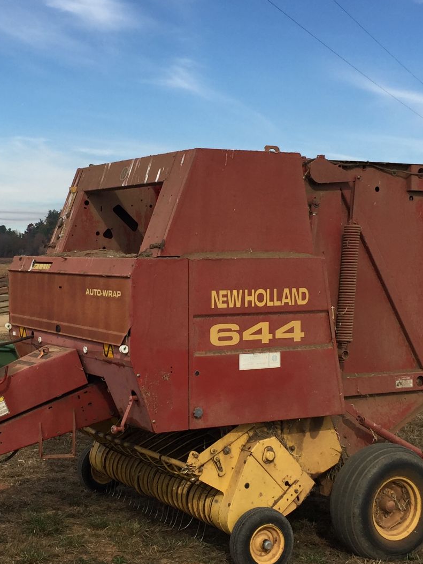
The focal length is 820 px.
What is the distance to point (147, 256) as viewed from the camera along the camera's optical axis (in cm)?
500

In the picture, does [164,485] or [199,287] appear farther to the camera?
[164,485]

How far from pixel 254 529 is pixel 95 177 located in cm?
291

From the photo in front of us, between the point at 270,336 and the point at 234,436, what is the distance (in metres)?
0.67

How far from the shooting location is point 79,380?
5480 millimetres

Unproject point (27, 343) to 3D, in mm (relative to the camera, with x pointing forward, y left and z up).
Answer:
(6468, 1462, -486)

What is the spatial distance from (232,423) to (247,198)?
1421 mm

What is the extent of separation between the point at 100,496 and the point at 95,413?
1720 millimetres

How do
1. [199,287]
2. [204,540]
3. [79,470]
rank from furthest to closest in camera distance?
[79,470] → [204,540] → [199,287]

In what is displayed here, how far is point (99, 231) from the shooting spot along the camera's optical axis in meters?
6.55

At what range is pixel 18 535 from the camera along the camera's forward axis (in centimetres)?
591

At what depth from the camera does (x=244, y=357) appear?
204 inches

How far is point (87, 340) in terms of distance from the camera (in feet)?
17.6

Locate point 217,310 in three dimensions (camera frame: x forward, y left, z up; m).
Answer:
(5.08, -0.04, -0.17)

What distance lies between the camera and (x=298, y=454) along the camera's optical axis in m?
5.68

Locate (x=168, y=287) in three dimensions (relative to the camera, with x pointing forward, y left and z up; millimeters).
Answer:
(4914, 260, -33)

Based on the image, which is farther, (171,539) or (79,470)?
(79,470)

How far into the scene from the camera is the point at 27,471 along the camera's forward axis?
306 inches

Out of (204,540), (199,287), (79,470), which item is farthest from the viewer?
(79,470)

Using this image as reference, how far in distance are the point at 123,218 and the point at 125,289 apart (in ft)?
5.84

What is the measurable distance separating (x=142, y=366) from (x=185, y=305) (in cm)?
45

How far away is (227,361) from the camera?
16.8 ft
